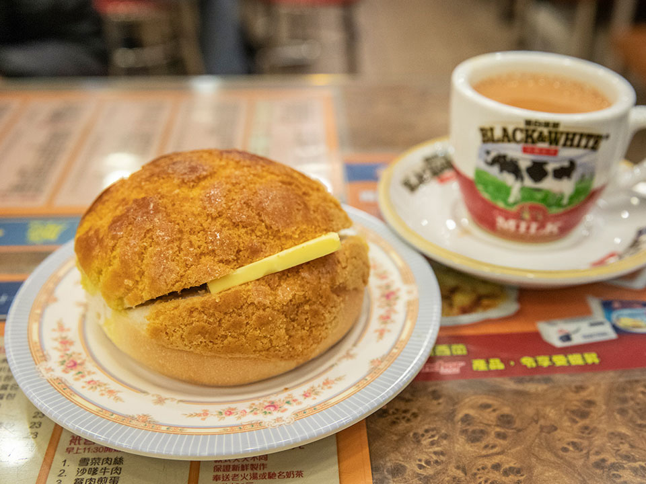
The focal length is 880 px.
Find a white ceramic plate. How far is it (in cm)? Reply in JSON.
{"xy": [227, 412], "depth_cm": 32.3}
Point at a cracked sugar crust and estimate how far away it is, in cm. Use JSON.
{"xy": [196, 222], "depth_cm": 34.0}
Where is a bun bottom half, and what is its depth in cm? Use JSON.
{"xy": [202, 363], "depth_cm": 33.1}
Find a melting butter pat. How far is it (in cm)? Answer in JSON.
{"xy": [278, 261], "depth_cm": 33.5}
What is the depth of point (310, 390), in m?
0.33
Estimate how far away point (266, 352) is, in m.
0.33
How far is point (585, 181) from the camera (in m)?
0.40
